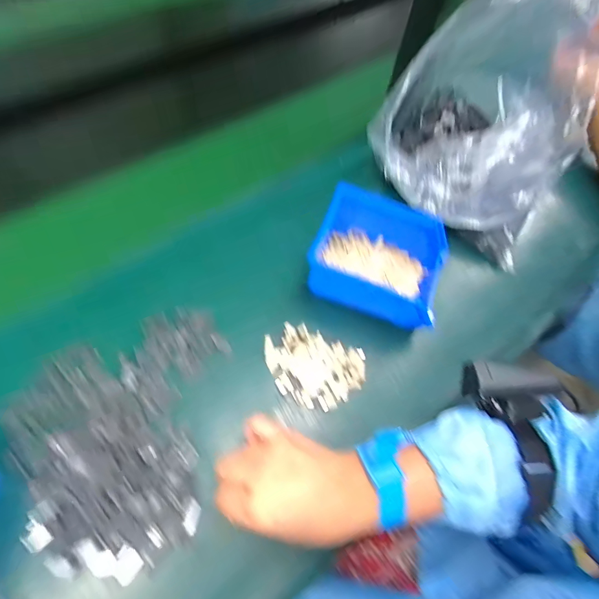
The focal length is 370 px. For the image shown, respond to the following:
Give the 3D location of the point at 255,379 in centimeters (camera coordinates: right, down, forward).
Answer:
(-4.3, 7.8, 35.6)

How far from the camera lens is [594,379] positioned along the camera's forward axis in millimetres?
705

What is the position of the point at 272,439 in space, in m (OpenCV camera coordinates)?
(-0.022, 0.112, 0.293)

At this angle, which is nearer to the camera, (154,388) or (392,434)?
(392,434)

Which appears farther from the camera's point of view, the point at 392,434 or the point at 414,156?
the point at 414,156

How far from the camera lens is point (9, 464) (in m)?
0.30

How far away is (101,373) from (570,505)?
38.6 centimetres

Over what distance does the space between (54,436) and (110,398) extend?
50 mm

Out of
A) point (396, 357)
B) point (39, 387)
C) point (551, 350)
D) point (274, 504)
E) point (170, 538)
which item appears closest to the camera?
point (274, 504)

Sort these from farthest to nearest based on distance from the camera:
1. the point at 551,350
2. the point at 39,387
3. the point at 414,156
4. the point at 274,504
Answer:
the point at 551,350 > the point at 414,156 > the point at 39,387 > the point at 274,504

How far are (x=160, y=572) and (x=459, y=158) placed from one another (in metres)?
0.50

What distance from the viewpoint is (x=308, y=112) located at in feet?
1.75

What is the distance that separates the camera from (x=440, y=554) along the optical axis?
1.147ft

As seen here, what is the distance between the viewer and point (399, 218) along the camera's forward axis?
1.277 feet

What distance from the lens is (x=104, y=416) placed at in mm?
314

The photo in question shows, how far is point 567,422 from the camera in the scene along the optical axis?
278 mm

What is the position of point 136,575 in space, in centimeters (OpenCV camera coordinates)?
(-12.3, 20.9, 27.7)

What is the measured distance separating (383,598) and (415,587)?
30 mm

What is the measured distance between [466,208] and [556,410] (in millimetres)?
230

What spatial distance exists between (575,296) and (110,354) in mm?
718

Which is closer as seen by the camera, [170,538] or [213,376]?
[170,538]

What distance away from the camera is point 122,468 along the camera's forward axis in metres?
0.30

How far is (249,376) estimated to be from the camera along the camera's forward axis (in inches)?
14.04
